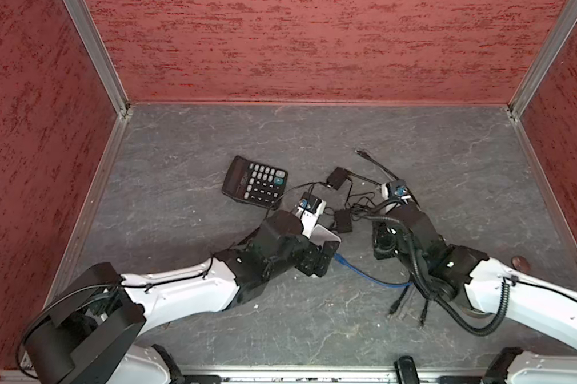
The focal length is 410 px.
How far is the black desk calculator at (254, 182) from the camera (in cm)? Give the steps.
Real span ≈ 11.7 cm
Endpoints: (248, 204), (261, 161)
Apparent span = √((261 − 248)² + (204 − 161)²) = 45 px
Distance from the camera = focal length × real span ÷ apparent span = 410 × 11.7 ÷ 45 = 106.6 cm
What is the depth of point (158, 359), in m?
0.63
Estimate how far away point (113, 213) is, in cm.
100.5
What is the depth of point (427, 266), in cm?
64.4
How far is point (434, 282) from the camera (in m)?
0.62
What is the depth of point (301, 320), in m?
0.85
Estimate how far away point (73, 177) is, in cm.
102.4
